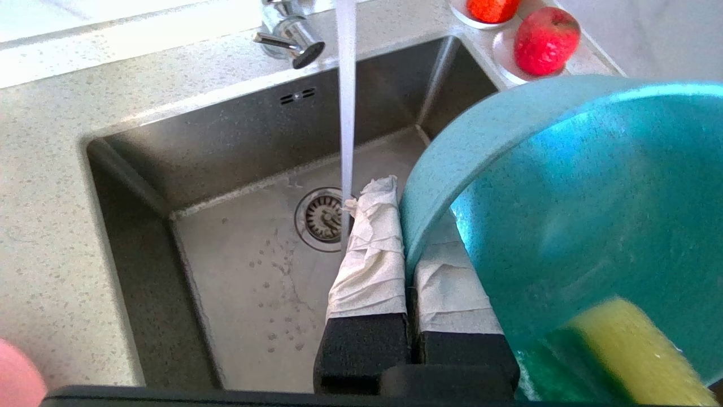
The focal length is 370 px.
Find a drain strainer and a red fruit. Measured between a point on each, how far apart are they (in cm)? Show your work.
Drain strainer: pixel (317, 216), depth ≈ 62.1 cm
Red fruit: pixel (548, 31), depth ≈ 45.1 cm
Offset in the image plane ≈ 38.4 cm
Depth offset = 62.1 - 45.1 = 17.0 cm
Distance = √(offset in the image plane² + depth offset²) = √(38.4² + 17.0²) = 42.0 cm
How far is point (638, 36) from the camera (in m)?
0.49
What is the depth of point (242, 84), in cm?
44.8
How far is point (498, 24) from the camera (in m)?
0.54
